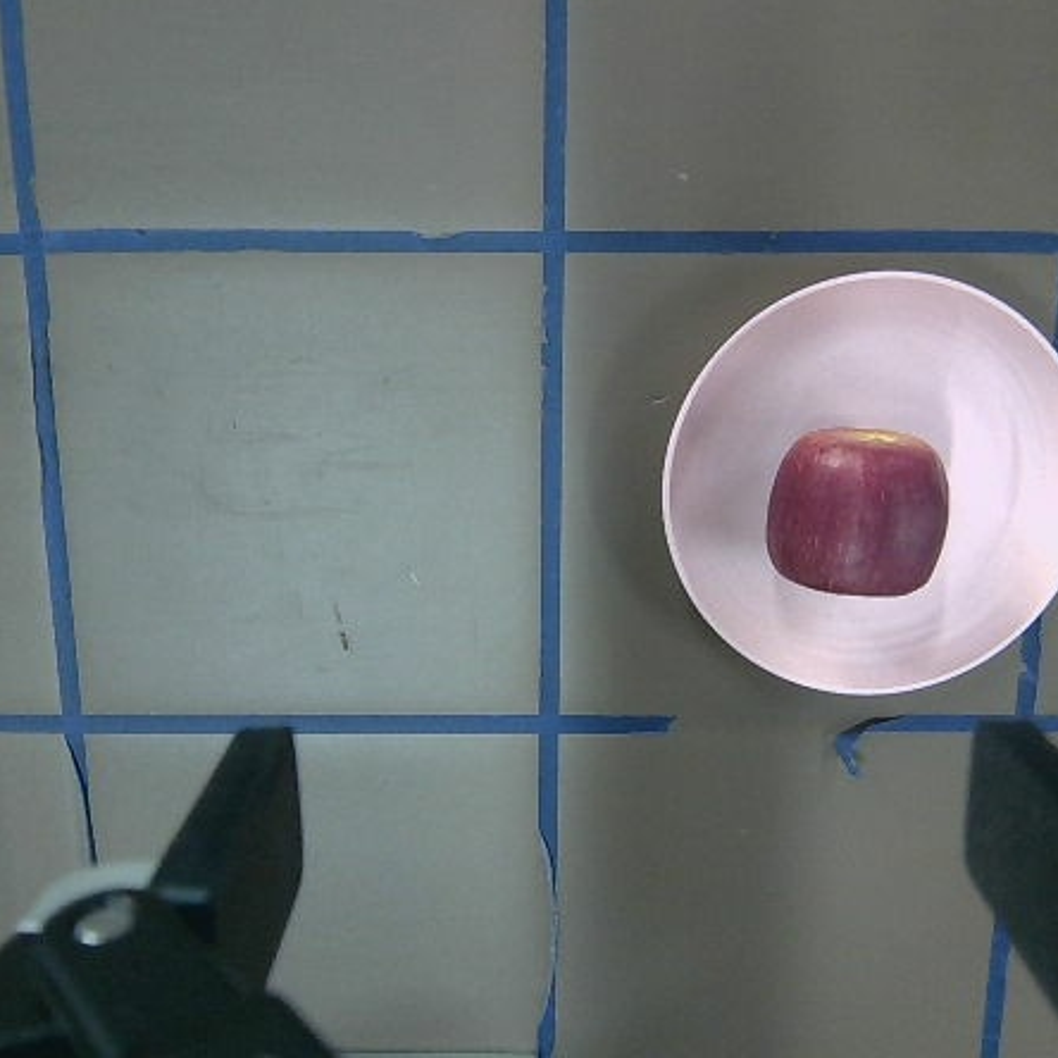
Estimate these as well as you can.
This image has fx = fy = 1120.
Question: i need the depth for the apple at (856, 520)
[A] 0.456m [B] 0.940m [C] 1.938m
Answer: [A]

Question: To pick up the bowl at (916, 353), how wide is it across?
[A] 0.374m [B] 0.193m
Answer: [B]

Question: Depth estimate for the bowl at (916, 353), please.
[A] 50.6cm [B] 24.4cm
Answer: [A]

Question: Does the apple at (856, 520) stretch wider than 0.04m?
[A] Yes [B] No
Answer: [A]

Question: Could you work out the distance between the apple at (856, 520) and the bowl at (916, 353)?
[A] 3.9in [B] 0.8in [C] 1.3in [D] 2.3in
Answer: [A]

